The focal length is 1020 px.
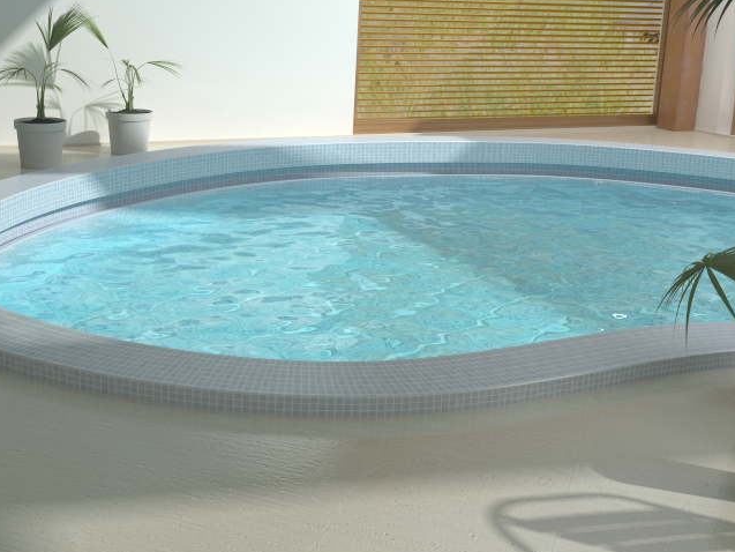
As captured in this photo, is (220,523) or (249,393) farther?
(249,393)

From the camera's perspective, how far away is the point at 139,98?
9250 mm

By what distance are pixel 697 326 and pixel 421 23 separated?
1351cm

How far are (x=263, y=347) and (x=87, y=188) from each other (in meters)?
3.03

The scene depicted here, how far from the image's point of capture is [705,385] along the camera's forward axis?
4255mm

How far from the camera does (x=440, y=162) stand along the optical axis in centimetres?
991

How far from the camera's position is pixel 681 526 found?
314cm

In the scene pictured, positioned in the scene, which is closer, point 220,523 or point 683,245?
point 220,523

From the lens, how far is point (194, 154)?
27.9 feet

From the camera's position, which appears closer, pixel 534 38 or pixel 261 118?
pixel 261 118

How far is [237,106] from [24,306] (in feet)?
15.2

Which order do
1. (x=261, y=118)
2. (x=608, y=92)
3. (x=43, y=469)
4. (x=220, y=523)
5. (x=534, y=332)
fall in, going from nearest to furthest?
(x=220, y=523), (x=43, y=469), (x=534, y=332), (x=261, y=118), (x=608, y=92)

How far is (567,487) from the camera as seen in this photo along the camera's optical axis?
332cm

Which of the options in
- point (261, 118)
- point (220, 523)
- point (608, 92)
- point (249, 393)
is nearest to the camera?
point (220, 523)

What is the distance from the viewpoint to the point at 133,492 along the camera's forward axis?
3.10m

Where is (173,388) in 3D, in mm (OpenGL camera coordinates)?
(-707, -410, -3720)

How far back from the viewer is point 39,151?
7.91 metres

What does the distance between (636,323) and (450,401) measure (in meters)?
2.33

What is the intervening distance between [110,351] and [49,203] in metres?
3.43

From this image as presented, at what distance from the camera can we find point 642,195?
946 centimetres

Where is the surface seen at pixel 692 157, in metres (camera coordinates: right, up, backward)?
(3.07, 1.12, -9.83)

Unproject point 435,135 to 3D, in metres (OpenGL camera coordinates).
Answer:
(0.72, 1.48, -10.77)

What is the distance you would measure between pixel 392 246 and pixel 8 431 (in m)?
4.07
